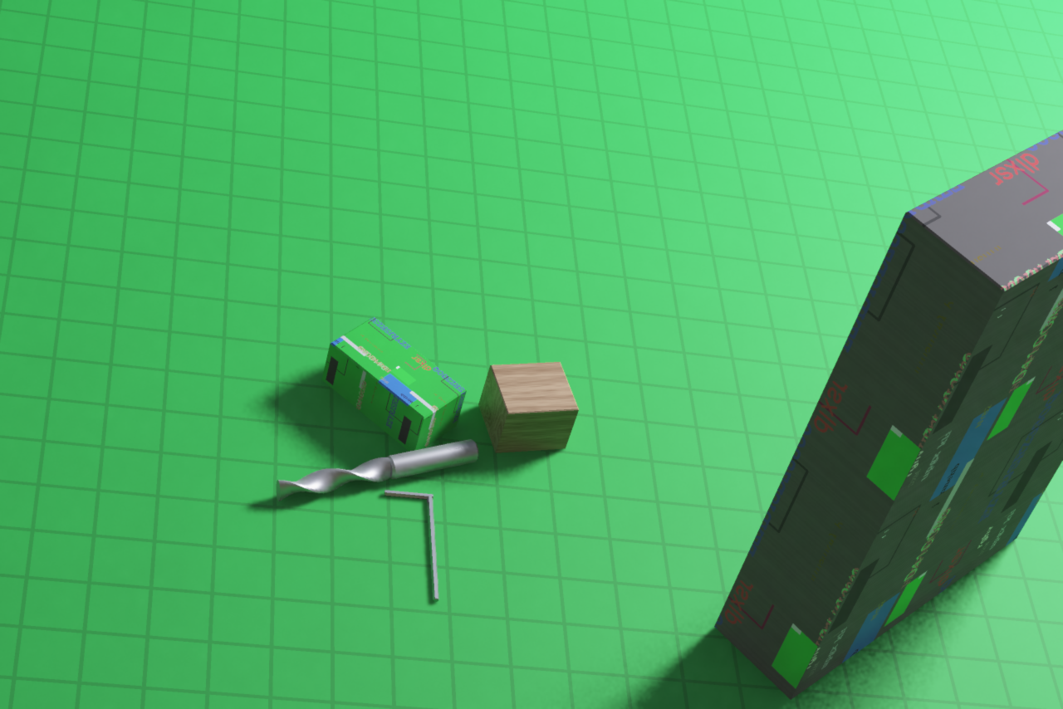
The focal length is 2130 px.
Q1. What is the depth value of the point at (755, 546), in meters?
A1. ~1.025 m

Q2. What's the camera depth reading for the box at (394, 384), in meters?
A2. ~1.099 m

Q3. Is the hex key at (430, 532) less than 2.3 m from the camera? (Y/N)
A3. Y

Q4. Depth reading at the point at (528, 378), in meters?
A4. ~1.122 m

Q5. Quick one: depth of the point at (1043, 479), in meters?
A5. ~1.118 m

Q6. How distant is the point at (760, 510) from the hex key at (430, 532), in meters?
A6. ~0.185 m

